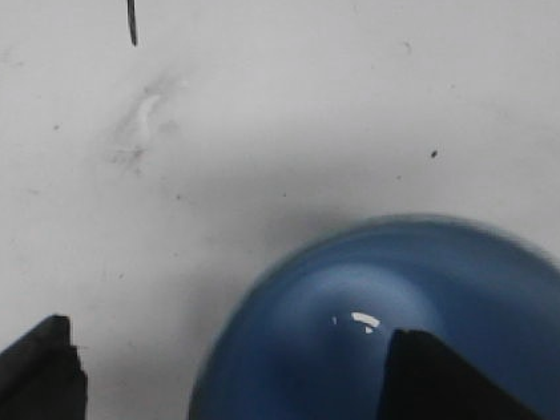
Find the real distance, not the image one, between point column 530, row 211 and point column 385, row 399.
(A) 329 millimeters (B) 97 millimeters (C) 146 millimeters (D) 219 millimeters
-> B
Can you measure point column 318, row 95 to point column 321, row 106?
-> 4 millimeters
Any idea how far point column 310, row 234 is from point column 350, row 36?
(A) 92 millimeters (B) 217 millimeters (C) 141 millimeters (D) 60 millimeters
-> D
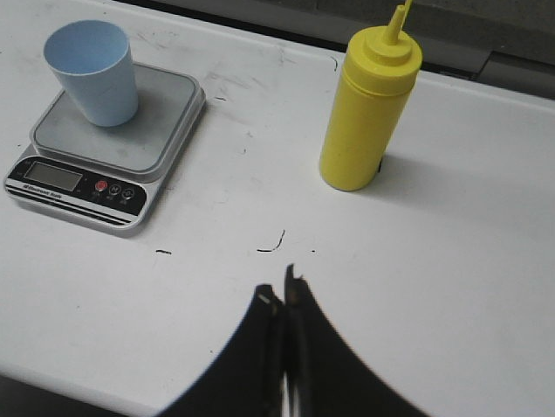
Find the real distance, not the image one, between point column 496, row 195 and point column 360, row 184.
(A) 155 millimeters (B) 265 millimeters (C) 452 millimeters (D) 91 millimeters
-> A
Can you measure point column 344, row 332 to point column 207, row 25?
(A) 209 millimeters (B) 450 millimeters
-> B
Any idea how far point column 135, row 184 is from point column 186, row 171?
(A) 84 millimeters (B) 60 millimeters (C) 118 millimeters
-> B
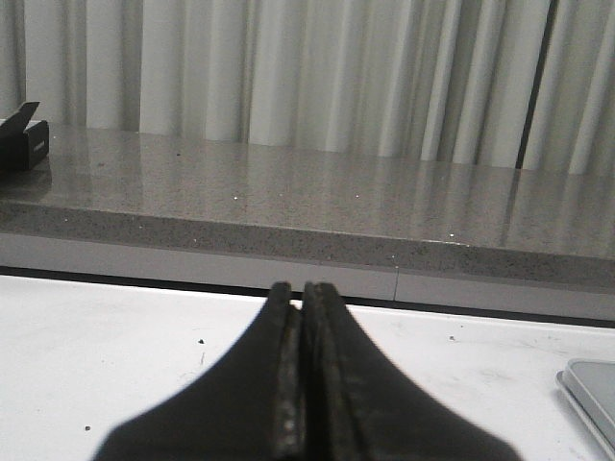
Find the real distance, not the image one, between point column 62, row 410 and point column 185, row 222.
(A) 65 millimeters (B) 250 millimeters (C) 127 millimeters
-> B
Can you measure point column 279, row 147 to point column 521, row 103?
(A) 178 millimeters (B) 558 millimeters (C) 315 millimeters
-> B
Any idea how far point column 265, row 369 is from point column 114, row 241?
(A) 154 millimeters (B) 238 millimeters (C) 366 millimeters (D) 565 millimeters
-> D
